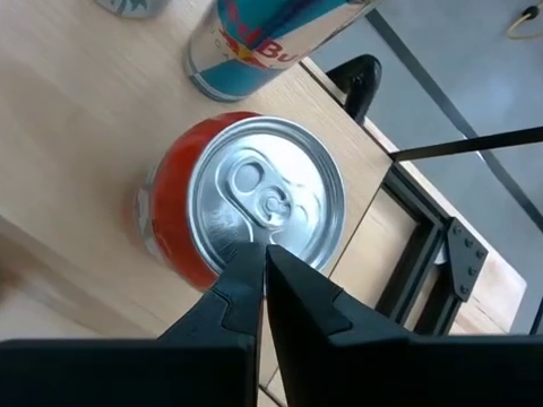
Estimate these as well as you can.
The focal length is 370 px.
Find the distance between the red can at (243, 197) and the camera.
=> 0.119m
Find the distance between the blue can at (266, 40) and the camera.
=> 0.156m
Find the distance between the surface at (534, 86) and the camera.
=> 2.034m
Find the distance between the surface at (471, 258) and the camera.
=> 0.378m
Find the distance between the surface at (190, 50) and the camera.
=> 0.211m
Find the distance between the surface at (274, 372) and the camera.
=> 0.250m
